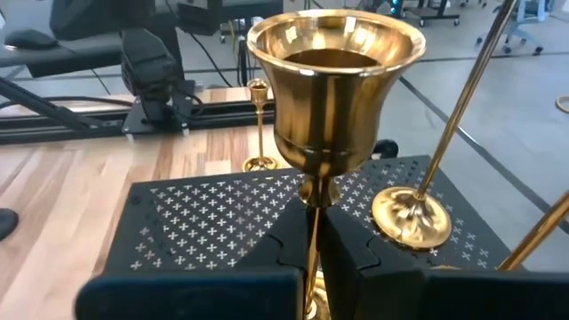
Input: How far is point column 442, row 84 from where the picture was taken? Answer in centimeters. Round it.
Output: 257
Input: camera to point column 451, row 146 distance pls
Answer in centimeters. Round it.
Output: 190
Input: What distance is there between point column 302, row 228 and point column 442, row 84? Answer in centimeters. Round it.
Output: 294
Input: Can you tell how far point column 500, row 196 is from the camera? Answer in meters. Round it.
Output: 1.58
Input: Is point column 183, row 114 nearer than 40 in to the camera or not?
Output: Yes
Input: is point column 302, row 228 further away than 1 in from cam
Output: Yes
